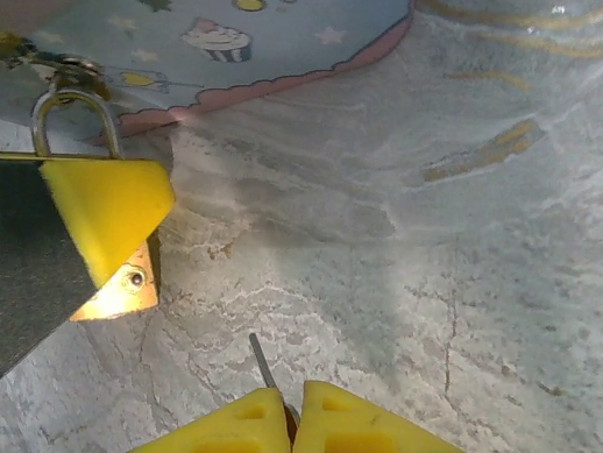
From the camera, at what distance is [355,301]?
109 mm

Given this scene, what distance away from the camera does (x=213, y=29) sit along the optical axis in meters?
0.11

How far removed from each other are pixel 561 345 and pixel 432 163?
0.144ft

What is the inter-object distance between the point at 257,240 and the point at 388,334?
0.161 feet

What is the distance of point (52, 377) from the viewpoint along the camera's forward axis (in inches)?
8.21

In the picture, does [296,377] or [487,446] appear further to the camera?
[296,377]

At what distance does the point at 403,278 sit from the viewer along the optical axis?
0.334 ft

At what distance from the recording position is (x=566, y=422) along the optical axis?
7.8 centimetres

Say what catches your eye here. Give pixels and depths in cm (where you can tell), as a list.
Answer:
- pastel tin (203, 29): 10.6 cm
- brass padlock (121, 291)

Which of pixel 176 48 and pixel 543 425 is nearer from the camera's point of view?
pixel 543 425

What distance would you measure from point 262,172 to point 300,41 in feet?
0.13

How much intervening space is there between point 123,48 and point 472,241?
0.314ft

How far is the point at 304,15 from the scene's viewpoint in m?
0.10

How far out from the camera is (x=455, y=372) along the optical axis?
0.300 feet

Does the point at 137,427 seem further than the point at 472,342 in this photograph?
Yes

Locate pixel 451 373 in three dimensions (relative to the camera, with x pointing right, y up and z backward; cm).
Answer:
(3.0, -3.0, -9.2)

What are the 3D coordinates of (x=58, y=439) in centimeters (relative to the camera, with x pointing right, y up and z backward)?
(-10.9, -9.6, -19.7)

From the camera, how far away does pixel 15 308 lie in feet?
0.29
